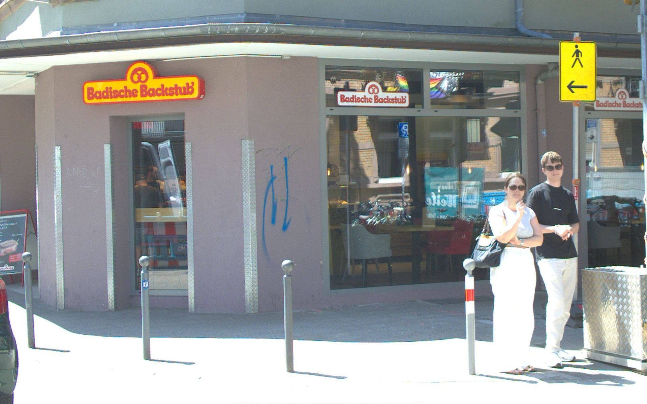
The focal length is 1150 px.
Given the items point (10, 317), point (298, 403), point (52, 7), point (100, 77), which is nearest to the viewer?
point (10, 317)

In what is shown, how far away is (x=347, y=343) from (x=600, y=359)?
249cm

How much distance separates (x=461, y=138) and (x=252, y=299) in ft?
41.0

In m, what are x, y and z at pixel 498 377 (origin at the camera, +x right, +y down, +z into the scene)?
(1.47, 1.48, 9.57)

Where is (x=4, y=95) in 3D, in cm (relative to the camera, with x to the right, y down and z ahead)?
(-481, -155, 1753)

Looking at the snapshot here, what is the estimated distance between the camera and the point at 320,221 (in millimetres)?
13913

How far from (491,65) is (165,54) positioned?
4265 mm

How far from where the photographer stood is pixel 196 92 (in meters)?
13.7

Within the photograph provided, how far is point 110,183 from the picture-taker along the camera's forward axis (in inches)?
560

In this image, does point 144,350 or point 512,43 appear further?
point 512,43

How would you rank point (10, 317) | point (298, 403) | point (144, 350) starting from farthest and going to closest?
point (144, 350)
point (298, 403)
point (10, 317)

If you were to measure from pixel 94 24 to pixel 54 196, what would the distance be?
241 cm

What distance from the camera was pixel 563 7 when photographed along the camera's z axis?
15.5 meters

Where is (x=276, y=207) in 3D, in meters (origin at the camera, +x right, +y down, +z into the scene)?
(-0.53, 0.11, 13.67)

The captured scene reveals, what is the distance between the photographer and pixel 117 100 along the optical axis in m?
14.0

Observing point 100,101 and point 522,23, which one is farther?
point 522,23

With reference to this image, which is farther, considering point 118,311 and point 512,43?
point 512,43

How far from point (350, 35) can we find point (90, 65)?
3159 millimetres

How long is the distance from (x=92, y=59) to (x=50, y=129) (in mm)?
2405

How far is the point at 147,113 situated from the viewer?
13972mm

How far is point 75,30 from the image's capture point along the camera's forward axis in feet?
47.6

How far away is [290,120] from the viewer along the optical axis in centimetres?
1375

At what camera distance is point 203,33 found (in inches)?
544
